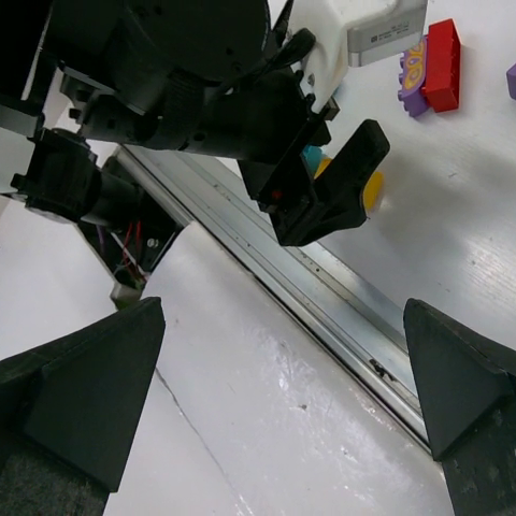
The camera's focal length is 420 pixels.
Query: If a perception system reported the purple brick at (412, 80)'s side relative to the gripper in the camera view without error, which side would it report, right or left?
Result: Right.
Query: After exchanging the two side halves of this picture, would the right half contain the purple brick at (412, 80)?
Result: No.
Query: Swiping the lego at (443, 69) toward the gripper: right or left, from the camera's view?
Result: Left.
